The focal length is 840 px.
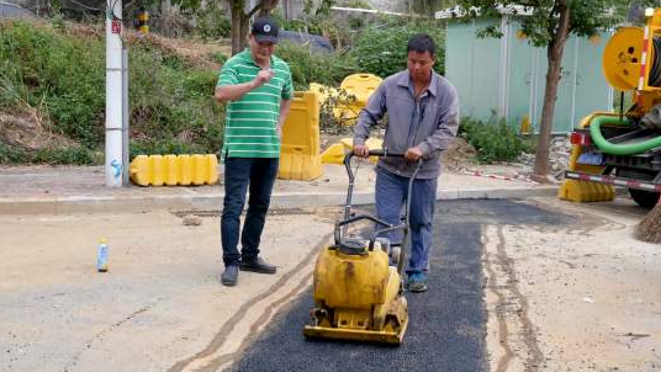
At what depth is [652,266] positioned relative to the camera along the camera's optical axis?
25.0ft

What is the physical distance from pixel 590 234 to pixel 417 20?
1958 centimetres

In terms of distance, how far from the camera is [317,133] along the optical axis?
12.1m

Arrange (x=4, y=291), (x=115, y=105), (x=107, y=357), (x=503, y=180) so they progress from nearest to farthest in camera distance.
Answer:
(x=107, y=357)
(x=4, y=291)
(x=115, y=105)
(x=503, y=180)

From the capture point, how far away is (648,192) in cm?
1159

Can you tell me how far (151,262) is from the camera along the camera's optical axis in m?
7.02

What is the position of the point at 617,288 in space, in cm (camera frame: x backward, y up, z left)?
(-663, -81, -227)

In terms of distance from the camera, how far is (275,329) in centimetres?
524

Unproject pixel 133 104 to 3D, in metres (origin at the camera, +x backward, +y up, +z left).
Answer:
(-14.95, 1.45, 3.46)

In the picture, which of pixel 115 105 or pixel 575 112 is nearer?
pixel 115 105

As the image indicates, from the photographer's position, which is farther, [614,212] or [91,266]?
[614,212]

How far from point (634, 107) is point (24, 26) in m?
10.9

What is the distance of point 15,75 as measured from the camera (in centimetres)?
1452

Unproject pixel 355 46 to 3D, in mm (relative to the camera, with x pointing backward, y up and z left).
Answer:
(-24305, 4049, -731)

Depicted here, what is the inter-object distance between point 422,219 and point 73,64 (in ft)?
35.9

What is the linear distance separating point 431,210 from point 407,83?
3.10 ft

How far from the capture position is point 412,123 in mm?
5883

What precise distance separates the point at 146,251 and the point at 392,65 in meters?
14.9

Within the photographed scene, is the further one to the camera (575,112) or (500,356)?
(575,112)

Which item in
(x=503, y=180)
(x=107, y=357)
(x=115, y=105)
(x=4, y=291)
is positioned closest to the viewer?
(x=107, y=357)

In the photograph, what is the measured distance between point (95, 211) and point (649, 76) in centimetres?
710

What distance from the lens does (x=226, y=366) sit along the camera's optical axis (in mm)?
4524

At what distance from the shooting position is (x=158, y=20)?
24.2m
